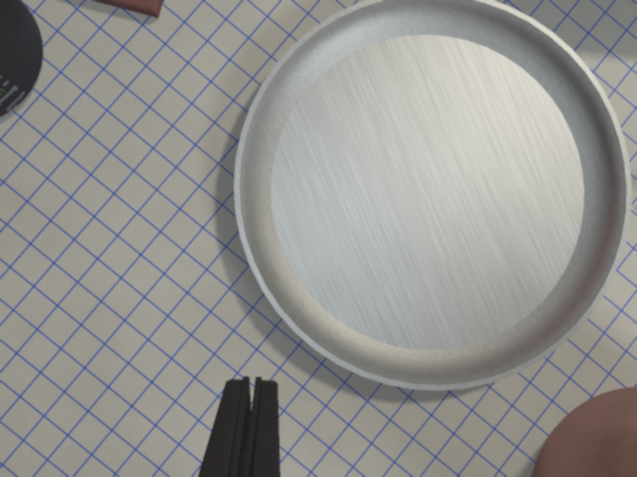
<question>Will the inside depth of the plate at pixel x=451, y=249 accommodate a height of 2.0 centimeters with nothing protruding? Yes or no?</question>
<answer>No.</answer>
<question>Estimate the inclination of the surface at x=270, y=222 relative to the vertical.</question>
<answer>About 66 deg.</answer>
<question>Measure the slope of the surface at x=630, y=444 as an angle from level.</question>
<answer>About 90 deg.</answer>
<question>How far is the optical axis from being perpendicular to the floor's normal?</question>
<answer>About 86 deg.</answer>
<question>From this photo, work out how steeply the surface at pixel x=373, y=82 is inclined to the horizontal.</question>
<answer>About 0 deg.</answer>
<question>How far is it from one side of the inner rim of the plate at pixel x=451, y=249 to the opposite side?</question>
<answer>About 14.0 centimeters.</answer>
